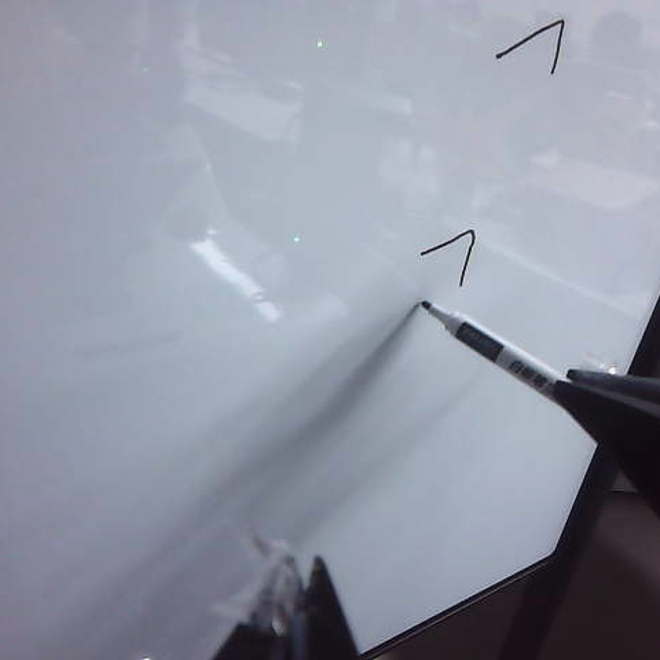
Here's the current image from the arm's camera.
Please estimate how far the whiteboard near (182, 200) lies ahead of the gripper tips along its pointing axis. Measure in cm. Round it. Just the number.
=> 20
How far should I advance the hand so its fingertips are level with the thin black two-stroke angle near (561, 21) in cm? Round it. Just the number.
=> 33
Looking at the wrist feed, should the fingers be moved up or down to point at the thin black two-stroke angle near (561, 21)?
=> up
Compared with the jaws, is the whiteboard near (182, 200) on the left or the right?
=> left
Determine the left-right offset of the thin black two-stroke angle near (561, 21) from the fingertips. Measure in cm. Round it. Just the number. Positive means left.
=> -12
